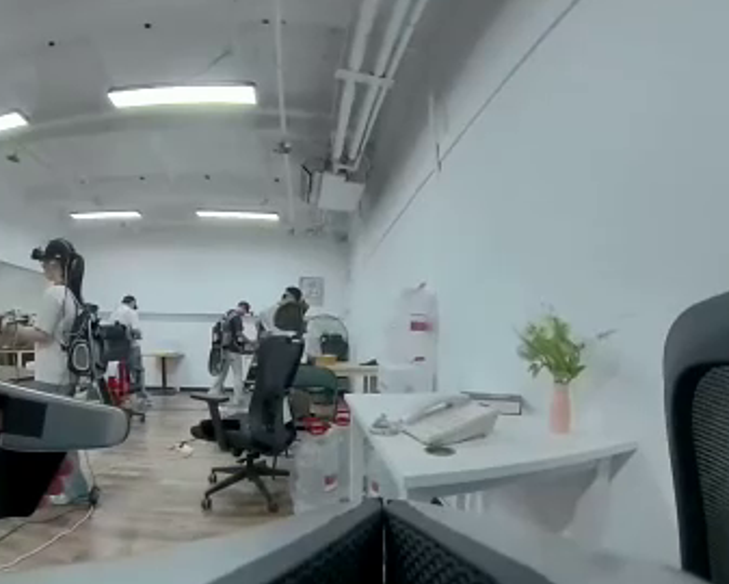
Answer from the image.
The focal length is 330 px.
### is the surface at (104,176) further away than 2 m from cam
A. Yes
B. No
A

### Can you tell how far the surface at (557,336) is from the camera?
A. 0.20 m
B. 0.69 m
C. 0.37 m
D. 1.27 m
B

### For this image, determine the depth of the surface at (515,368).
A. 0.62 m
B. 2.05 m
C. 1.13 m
C

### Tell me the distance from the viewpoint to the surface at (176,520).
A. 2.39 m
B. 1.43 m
B

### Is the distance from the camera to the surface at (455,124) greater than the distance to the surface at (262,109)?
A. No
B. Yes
A

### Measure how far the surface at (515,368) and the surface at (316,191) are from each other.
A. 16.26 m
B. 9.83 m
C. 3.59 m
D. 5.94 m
C

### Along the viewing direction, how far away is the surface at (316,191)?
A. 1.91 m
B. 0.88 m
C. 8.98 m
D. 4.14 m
D

